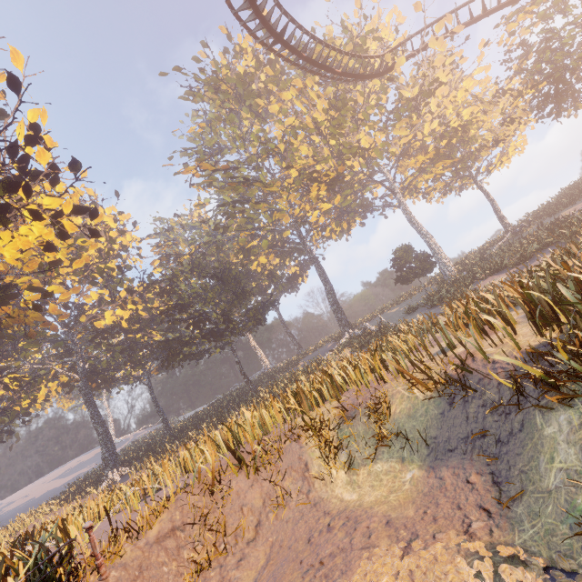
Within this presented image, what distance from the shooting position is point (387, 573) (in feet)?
12.8

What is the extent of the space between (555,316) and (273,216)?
1230 inches

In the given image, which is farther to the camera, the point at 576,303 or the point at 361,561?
the point at 576,303

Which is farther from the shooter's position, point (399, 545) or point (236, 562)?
point (236, 562)

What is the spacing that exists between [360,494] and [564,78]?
35135 millimetres

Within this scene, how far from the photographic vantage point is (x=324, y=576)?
441cm

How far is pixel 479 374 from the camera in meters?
5.73

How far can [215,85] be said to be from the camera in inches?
1384

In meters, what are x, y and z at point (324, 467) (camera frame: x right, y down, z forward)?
(0.82, 4.38, 7.21)

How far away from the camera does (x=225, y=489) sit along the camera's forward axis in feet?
23.8

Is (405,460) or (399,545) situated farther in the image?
(405,460)

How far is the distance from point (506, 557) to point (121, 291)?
3693cm

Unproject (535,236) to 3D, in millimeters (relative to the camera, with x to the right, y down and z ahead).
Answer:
(21029, -4660, 25062)

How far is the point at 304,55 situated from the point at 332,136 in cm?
788

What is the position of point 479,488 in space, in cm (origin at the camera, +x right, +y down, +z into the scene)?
(295, 309, 455)

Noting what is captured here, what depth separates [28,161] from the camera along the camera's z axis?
45.5 ft

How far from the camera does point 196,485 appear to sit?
7.61 metres

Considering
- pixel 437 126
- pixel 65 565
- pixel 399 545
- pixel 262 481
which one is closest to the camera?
pixel 399 545

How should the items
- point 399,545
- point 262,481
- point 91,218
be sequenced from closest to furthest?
point 399,545
point 262,481
point 91,218

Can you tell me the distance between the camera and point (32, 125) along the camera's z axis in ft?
44.8

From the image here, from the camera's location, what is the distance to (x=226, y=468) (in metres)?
7.73

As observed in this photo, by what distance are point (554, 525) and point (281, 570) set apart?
421 cm

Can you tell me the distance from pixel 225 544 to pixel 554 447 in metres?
6.02
